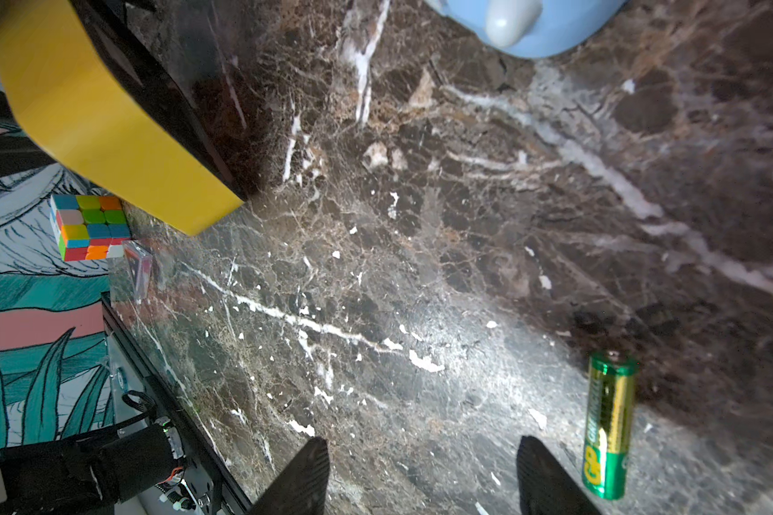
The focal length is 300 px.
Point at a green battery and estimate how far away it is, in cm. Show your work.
Location: (608, 412)
Edge pixels: (602, 498), (614, 351)
Span in the image = sqrt((614 - 602)^2 + (498 - 351)^2) = 147 px
Actual span: about 5.0 cm
Depth = focal length * actual span / span in the image = 300 * 5.0 / 147 = 10.2 cm
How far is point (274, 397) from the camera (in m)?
0.248
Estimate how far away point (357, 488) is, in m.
0.205
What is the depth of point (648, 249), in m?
0.100
